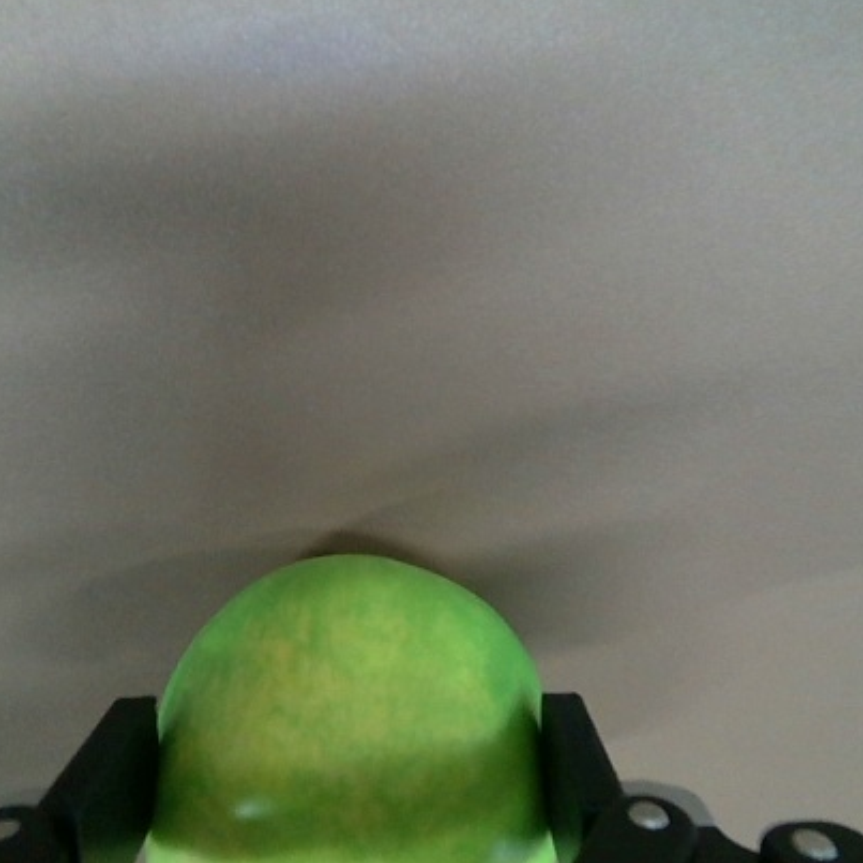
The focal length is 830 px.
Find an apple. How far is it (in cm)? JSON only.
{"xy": [347, 789], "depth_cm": 13.1}
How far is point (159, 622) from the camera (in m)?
0.19
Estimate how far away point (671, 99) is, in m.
0.15
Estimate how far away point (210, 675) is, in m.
0.15
